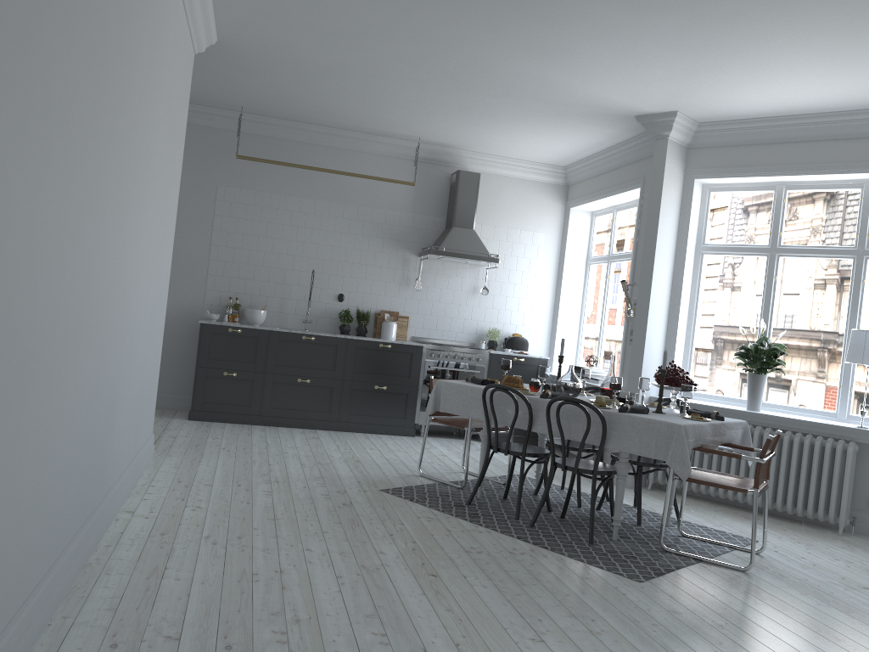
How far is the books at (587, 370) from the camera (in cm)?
838.1
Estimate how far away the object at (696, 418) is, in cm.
494.5
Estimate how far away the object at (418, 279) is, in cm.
884.8
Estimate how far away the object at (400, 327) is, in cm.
885.5
